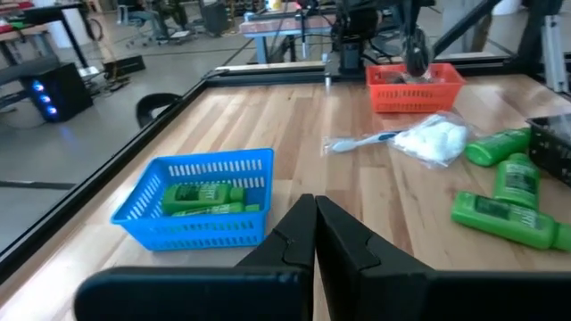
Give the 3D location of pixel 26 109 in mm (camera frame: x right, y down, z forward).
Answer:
(-2891, -597, 3165)

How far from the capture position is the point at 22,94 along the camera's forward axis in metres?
2.990

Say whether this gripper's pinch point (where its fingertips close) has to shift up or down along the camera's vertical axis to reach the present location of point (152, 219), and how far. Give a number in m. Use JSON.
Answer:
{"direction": "down", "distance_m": 0.036}

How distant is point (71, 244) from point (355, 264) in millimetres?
387

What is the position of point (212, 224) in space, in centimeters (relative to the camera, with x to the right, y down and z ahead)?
(-7.3, 6.0, 28.3)

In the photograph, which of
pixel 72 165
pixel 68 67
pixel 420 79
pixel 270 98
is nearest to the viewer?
pixel 420 79

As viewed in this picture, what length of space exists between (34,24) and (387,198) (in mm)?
3984

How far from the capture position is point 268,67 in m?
0.847

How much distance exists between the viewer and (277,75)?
732 mm

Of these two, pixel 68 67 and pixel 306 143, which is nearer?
pixel 306 143

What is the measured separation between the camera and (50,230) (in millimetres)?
347

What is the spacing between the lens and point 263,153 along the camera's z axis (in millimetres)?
352

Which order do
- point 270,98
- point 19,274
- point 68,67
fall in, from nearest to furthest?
point 19,274 < point 270,98 < point 68,67

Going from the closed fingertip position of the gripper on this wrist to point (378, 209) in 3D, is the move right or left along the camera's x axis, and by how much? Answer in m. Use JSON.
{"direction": "right", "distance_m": 0.095}

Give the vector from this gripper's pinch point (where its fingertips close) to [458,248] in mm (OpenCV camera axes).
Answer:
(155, 63, 167)

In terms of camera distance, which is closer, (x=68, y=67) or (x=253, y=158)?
(x=253, y=158)

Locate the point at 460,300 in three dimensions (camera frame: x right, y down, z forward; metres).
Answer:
(0.022, 0.017, 0.035)

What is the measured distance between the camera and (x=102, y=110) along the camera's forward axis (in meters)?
3.138

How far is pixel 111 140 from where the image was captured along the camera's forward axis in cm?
247.9

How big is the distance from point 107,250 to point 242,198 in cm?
16.0

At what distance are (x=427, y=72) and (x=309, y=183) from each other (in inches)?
13.35

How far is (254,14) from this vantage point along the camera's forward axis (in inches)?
71.29

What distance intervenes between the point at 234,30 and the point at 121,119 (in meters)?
3.161

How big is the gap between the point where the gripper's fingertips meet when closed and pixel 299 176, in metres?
0.290

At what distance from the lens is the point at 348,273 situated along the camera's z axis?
2.53 inches

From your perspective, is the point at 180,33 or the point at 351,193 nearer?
the point at 351,193

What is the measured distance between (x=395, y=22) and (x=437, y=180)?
294mm
